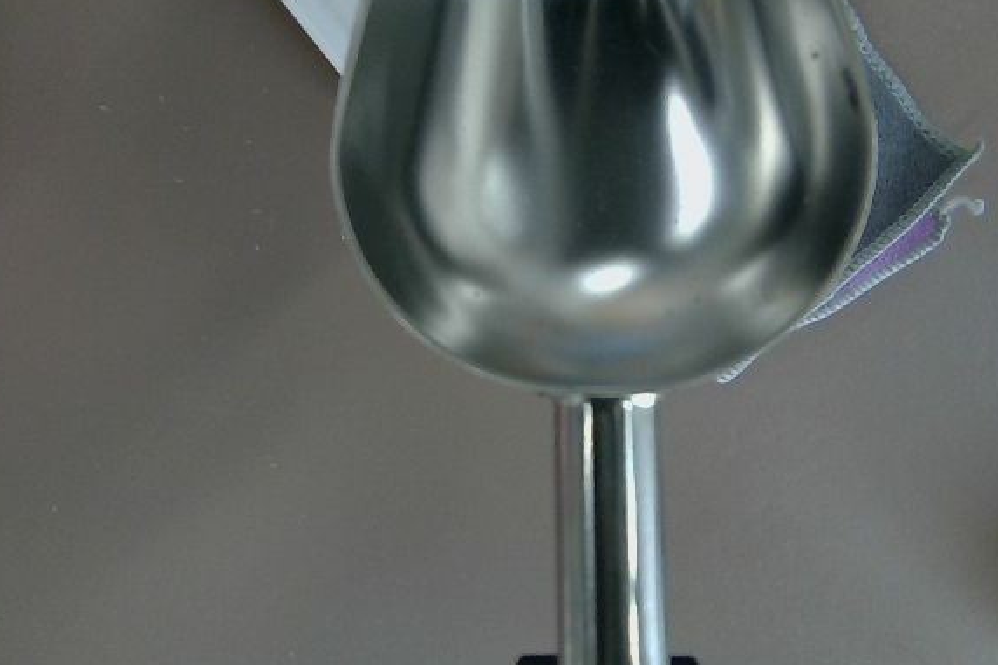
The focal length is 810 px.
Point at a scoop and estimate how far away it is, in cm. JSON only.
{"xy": [602, 166], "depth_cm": 12.8}
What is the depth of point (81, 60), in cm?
28.8
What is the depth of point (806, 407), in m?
0.336
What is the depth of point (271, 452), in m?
0.328
